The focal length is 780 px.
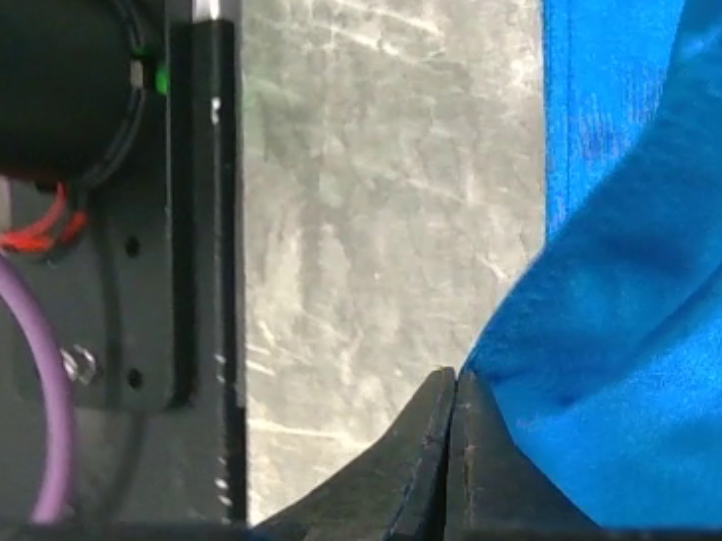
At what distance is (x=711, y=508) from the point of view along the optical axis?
0.540 feet

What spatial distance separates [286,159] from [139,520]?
0.411 ft

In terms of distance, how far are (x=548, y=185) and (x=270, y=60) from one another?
9.6 centimetres

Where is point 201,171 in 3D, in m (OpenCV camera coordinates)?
(-0.047, -0.030, 0.247)

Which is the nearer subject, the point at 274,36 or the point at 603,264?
the point at 603,264

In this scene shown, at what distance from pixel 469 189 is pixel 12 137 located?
0.119 meters

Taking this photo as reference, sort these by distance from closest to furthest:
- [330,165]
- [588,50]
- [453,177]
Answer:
[588,50]
[453,177]
[330,165]

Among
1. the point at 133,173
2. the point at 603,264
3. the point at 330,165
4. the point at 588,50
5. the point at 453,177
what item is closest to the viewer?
the point at 603,264

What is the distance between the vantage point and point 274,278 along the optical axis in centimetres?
23.6

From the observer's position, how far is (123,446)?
26.3 centimetres

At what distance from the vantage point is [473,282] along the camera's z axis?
0.202 m

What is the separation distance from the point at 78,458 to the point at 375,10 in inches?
6.83

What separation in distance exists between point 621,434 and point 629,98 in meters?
0.079

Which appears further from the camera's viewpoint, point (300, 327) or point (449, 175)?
point (300, 327)

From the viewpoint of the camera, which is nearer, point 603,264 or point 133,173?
point 603,264

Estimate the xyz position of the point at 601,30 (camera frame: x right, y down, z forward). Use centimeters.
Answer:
(5.7, -5.7, 18.1)

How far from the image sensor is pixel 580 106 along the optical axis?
0.184 meters

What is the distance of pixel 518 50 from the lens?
0.644 feet

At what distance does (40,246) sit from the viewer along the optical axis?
10.47 inches

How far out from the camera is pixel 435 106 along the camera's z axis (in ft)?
0.684

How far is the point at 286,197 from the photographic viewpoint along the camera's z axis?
23.4cm

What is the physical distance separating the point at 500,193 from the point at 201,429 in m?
0.119

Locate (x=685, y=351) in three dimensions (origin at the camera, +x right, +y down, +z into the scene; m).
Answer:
(0.073, 0.018, 0.167)
